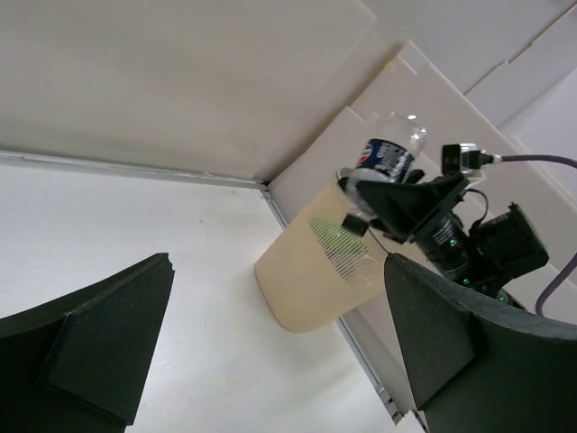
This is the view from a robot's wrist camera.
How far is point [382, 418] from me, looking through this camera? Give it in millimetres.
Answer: 767 mm
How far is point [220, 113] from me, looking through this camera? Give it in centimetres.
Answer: 79.3 cm
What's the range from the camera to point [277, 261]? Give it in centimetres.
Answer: 74.7 cm
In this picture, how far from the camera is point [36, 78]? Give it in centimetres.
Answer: 54.1 cm
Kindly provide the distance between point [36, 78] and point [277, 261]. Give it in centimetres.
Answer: 51.8 cm
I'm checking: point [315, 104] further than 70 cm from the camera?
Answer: yes
